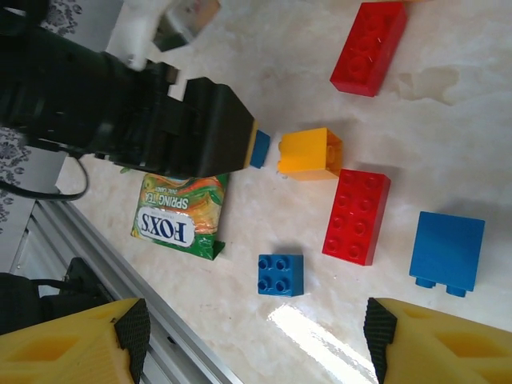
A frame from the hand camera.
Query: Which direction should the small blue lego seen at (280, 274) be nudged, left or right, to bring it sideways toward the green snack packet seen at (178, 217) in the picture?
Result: Left.
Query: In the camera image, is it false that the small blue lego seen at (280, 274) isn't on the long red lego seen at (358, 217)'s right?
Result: No.
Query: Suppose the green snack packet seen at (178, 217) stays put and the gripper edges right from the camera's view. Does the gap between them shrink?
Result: No.
